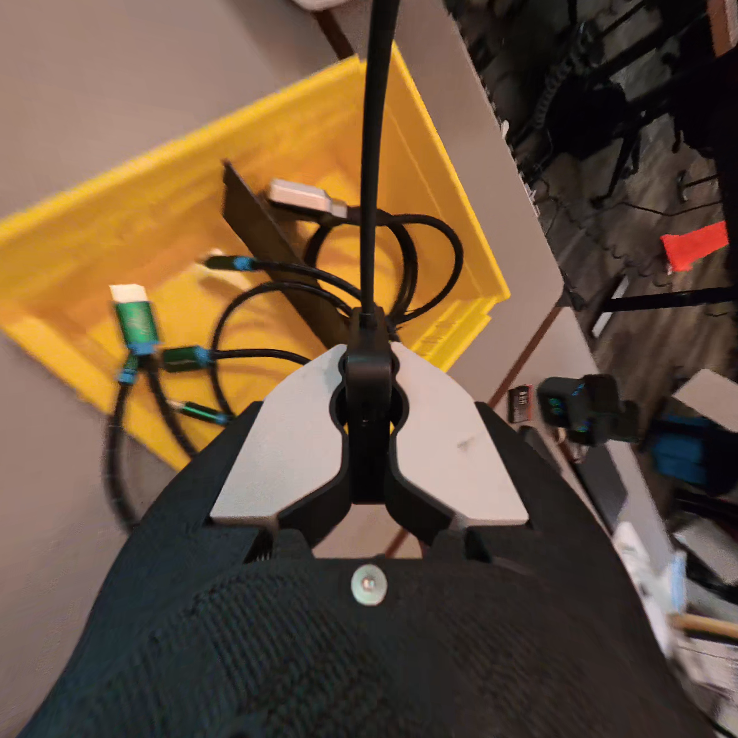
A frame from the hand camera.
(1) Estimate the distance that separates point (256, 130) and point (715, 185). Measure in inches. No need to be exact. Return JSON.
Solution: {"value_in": 180}
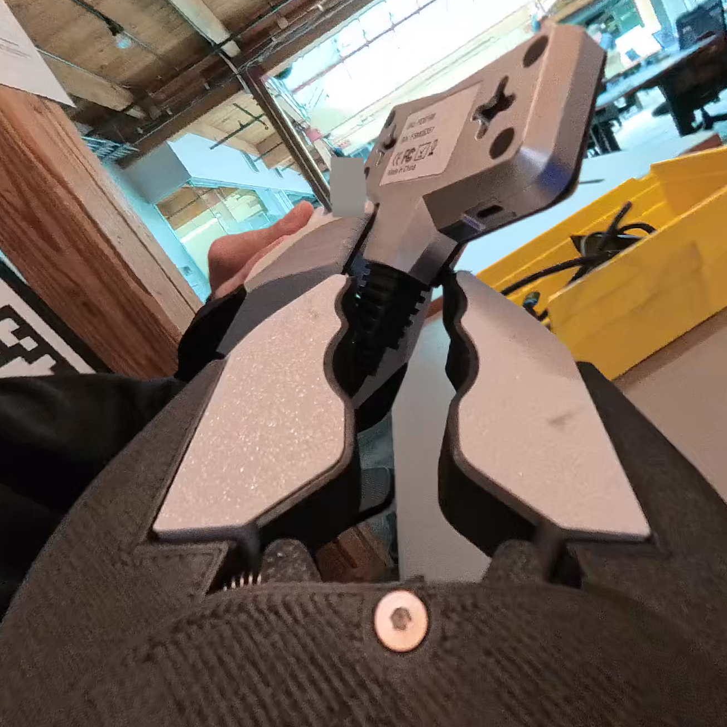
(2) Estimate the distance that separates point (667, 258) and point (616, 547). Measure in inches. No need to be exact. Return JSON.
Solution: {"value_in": 15}
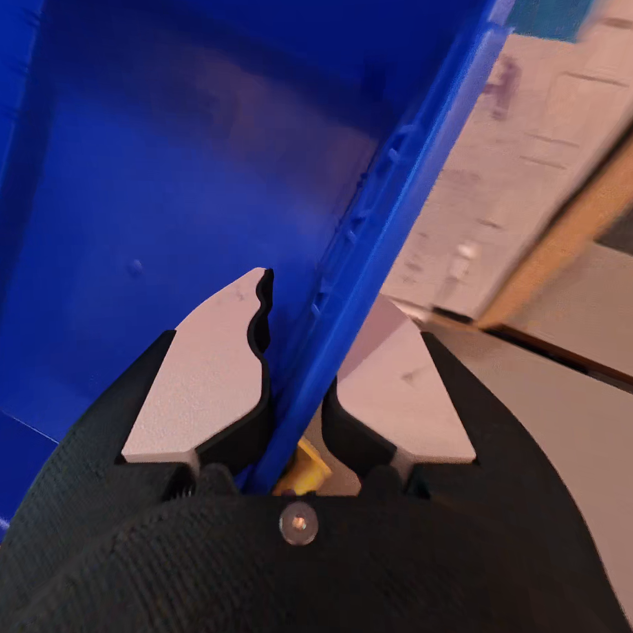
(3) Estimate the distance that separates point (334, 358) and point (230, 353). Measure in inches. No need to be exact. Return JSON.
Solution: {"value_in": 1}
